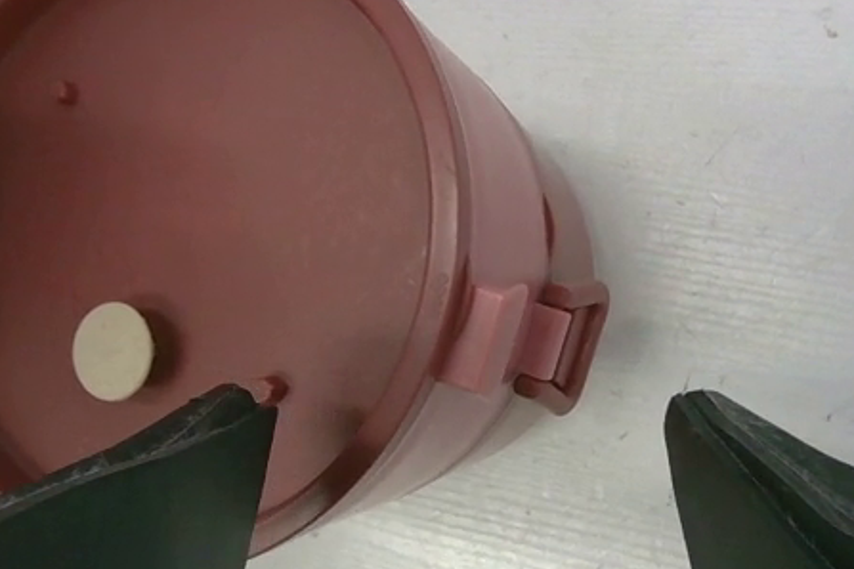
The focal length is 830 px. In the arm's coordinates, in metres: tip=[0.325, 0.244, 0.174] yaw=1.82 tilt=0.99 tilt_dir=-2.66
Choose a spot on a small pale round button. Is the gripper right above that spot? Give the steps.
Small pale round button: pixel (111, 348)
Where the gripper would land: (499, 396)
Error right in the picture ≈ -0.077 m
Error up in the picture ≈ 0.009 m
Picture right, in the arm's axes = (cos(yaw), sin(yaw)) = (cos(1.82), sin(1.82)) = (-0.247, 0.969)
Picture up, in the arm's axes = (-sin(yaw), cos(yaw)) = (-0.969, -0.247)
Move = error right × picture right + error up × picture up = -0.077 × (-0.247, 0.969) + 0.009 × (-0.969, -0.247) = (0.010, -0.077) m
Target = tip + move = (0.325, 0.244) + (0.010, -0.077) = (0.335, 0.167) m
Length of the move = √(0.010² + (-0.077)²) = 0.078 m
Lined up (within 0.02 m)? 0.078 ≥ 0.02, so no
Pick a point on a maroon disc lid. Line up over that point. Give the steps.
Maroon disc lid: pixel (178, 136)
Where the gripper would land: (499, 396)
Error right in the picture ≈ -0.069 m
Error up in the picture ≈ 0.057 m
Picture right, in the arm's axes = (cos(yaw), sin(yaw)) = (cos(1.82), sin(1.82)) = (-0.247, 0.969)
Picture up, in the arm's axes = (-sin(yaw), cos(yaw)) = (-0.969, -0.247)
Move = error right × picture right + error up × picture up = -0.069 × (-0.247, 0.969) + 0.057 × (-0.969, -0.247) = (-0.038, -0.081) m
Target = tip + move = (0.325, 0.244) + (-0.038, -0.081) = (0.287, 0.163) m
Length of the move = √((-0.038)² + (-0.081)²) = 0.089 m
Lined up to begin with (within 0.02 m)? 0.089 ≥ 0.02, so no
